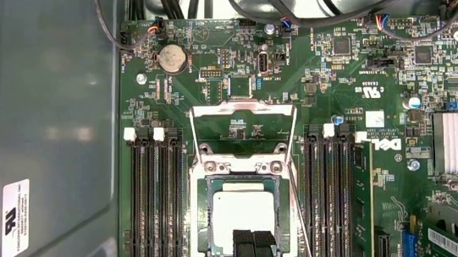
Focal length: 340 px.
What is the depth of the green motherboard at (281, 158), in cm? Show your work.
Physical span ≈ 23.0 cm
Edges: (118, 156), (441, 160)
Span in the image = √((441 − 118)² + (160 − 156)²) = 323 px
Distance = focal length × physical span / span in the image = 340 × 23.0 / 323 = 24.2 cm
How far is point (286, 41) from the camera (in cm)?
24.5
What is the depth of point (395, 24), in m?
0.242
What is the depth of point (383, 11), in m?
0.250
